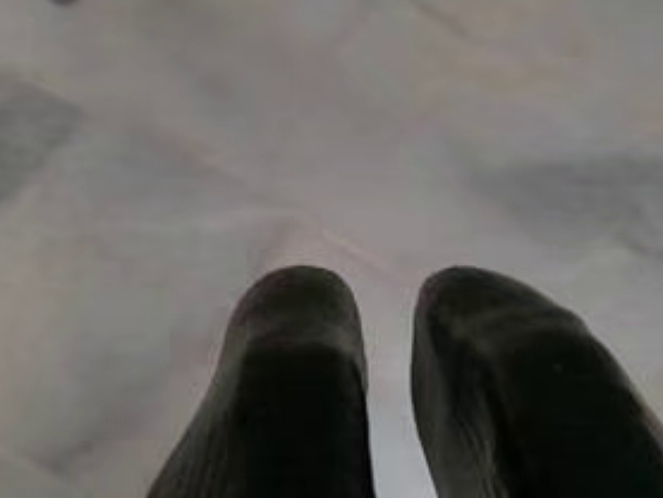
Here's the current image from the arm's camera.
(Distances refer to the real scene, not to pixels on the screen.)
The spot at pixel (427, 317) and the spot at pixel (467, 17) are 70.2 centimetres apart.
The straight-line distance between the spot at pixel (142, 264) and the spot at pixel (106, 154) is 9.3 centimetres.
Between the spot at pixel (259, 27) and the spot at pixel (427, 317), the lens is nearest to the spot at pixel (427, 317).
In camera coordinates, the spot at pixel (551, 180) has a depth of 72.0 centimetres.
